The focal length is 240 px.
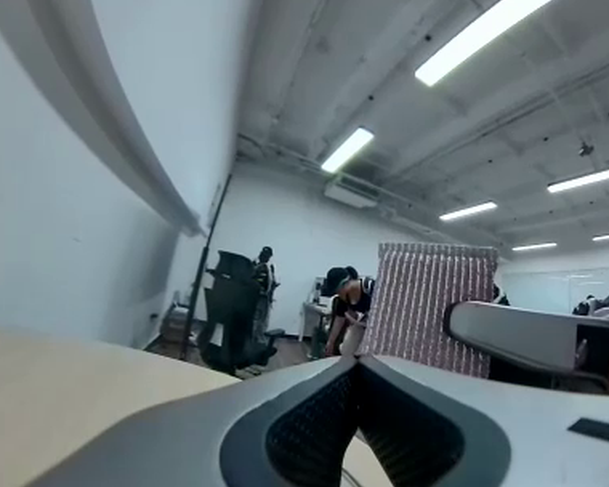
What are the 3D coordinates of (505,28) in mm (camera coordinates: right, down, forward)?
(1284, -1499, 919)

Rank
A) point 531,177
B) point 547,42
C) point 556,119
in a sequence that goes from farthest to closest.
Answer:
point 531,177 > point 556,119 > point 547,42

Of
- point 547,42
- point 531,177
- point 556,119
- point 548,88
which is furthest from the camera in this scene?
point 531,177

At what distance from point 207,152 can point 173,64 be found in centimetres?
139.9

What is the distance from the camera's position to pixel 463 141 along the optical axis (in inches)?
111.30

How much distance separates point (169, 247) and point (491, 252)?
2829 millimetres

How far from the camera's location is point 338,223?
190.60 inches

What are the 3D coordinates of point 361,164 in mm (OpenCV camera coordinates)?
(994, -1444, 4142)

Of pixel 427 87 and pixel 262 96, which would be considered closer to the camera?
pixel 427 87

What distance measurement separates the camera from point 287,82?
2.39 meters

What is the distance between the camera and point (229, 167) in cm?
413.8

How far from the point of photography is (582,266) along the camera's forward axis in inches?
134.66

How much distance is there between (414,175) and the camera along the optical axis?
4.18 metres

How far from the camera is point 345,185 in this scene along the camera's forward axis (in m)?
4.25

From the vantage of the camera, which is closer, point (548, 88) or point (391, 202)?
point (548, 88)

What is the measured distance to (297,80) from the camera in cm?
258.0

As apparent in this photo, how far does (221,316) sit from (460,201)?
206.66 inches

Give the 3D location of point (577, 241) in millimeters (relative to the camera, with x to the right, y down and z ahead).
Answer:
(6671, 38, 3665)

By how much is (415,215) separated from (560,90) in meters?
3.72

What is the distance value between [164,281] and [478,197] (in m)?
5.89

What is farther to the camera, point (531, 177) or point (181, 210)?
point (531, 177)

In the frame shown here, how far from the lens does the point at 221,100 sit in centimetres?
194.7

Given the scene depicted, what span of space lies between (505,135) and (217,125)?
147.29 inches
